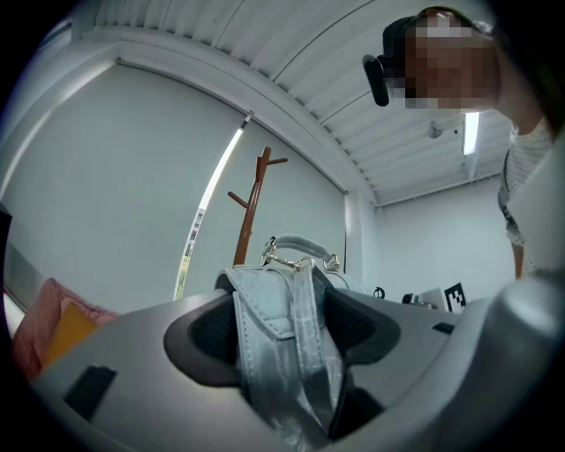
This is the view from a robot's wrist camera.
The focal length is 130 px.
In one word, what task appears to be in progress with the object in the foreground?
Grasping

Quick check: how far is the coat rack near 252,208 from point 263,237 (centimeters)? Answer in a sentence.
distance from the coat rack near 252,208 to point 263,237 is roughly 54.4 centimetres

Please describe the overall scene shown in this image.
The image is a wide-angle view of an indoor room with pale walls, large light-coloured panels resembling blinds and a ribbed white ceiling. A gripper holds a light grey-blue handbag in the foreground, while a brown wooden stand rises behind it and pink and yellow cushions appear at the left. A person whose face is pixelated is partly visible at the upper right.

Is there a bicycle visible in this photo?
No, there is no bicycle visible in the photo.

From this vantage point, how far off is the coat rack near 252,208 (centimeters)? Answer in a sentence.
The coat rack near 252,208 sits 44.0 centimetres from the camera.

